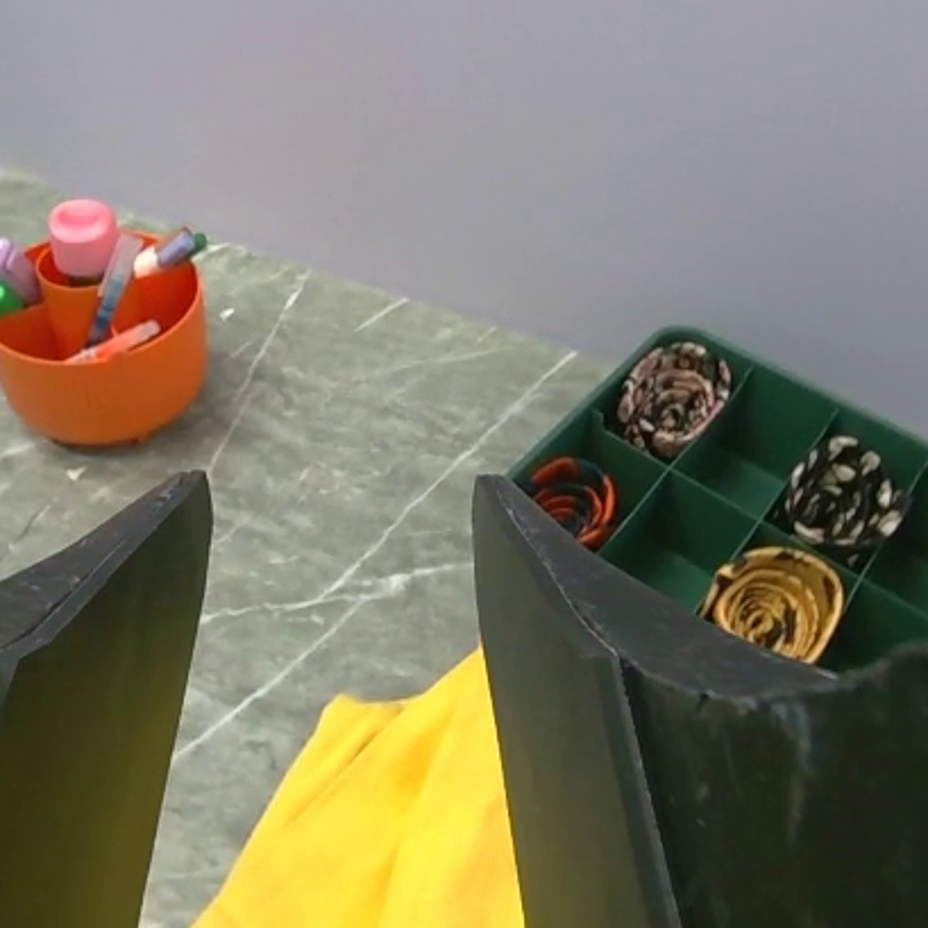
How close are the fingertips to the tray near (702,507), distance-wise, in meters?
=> My estimate: 0.447 m.
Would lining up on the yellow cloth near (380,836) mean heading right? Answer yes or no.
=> yes
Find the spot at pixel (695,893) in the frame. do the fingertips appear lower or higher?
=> In the frame, the fingertips appear higher than the spot at pixel (695,893).
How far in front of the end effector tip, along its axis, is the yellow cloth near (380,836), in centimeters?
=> 2.5 cm or so.
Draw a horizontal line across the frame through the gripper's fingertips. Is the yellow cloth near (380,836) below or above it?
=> The yellow cloth near (380,836) appears below the gripper's fingertips in the frame.
